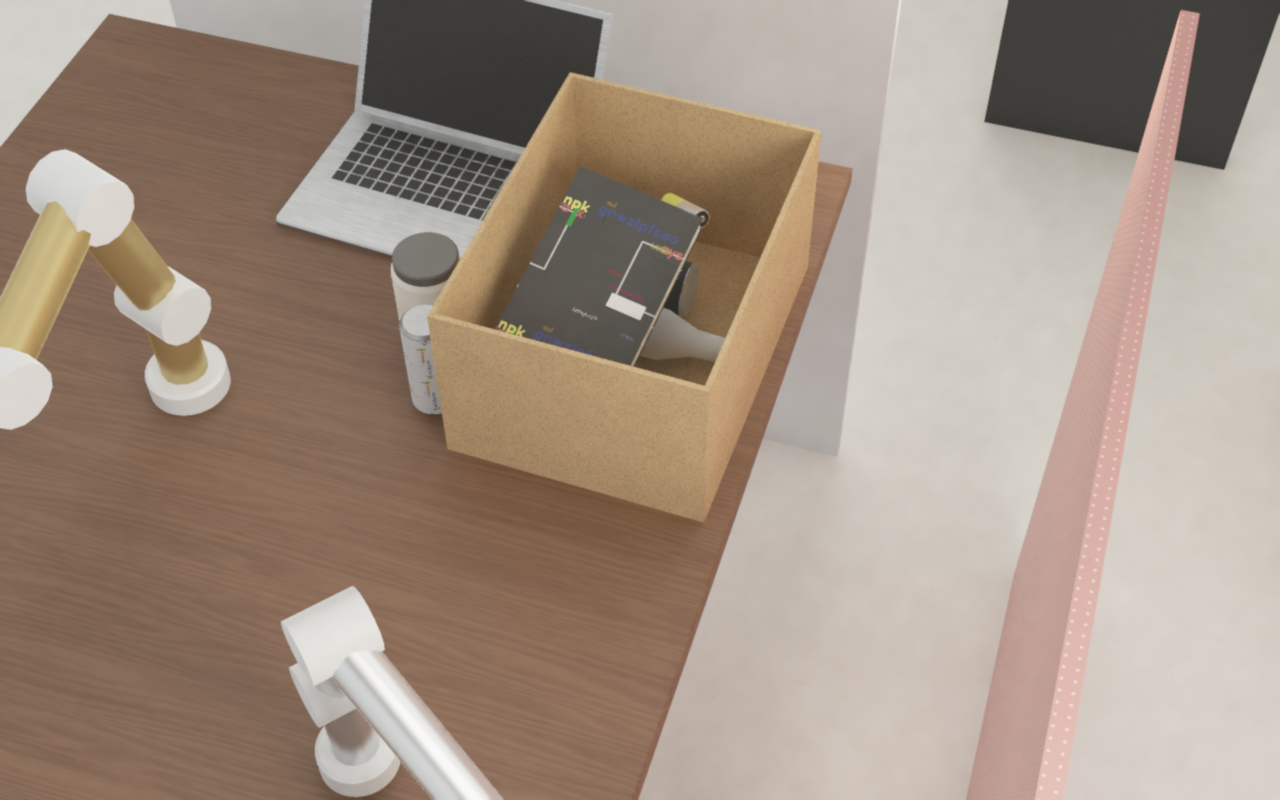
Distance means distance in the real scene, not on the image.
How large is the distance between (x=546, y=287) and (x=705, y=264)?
0.292 meters

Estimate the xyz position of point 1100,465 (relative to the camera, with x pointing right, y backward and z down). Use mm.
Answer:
(398, -1463, 57)

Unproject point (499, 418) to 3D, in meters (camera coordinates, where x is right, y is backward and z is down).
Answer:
(-0.150, -1.801, 0.020)

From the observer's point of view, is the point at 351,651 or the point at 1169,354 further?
the point at 1169,354

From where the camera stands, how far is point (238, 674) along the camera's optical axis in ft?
5.580

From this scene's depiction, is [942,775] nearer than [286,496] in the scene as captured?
No

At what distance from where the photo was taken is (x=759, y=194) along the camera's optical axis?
1.980 metres

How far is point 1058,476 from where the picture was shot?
6.769ft

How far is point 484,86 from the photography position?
2.149 meters

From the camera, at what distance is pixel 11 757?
64.73 inches

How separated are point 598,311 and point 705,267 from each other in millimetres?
270

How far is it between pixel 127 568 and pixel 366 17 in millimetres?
795

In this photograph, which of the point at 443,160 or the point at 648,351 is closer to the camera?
the point at 648,351

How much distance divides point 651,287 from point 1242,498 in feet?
4.670

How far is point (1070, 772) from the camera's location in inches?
98.42

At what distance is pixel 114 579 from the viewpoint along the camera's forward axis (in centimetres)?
177.4

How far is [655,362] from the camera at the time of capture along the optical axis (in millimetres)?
1954

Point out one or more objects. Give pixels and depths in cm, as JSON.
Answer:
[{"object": "book", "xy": [602, 270], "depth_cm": 183.5}]
